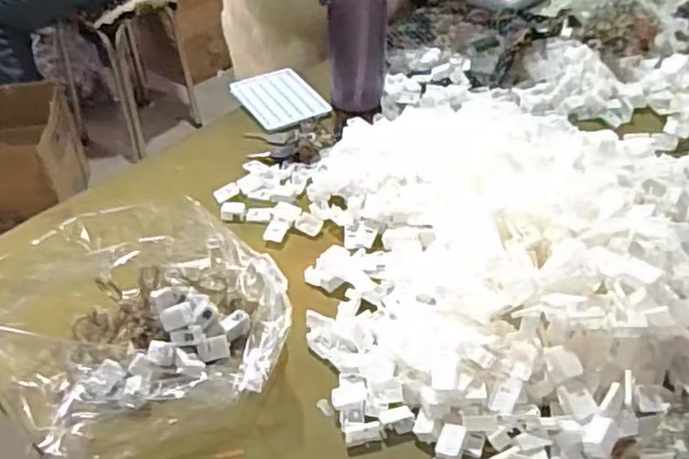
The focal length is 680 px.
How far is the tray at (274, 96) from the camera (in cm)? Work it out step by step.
Endpoints: (230, 85), (332, 110)
Physical span ≈ 14.2 cm
Span in pixels = sqrt((332 - 230)^2 + (110 - 85)^2) = 105 px
Depth = focal length * physical span / span in pixels = 680 * 14.2 / 105 = 92.0 cm
